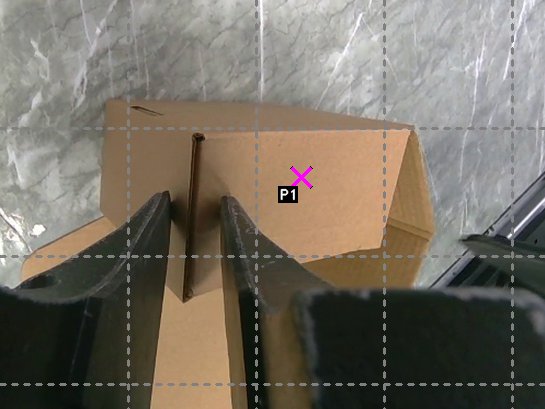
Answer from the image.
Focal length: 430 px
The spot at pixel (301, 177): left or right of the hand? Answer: Right.
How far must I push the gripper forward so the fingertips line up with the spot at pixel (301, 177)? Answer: Around 1.7 centimetres.
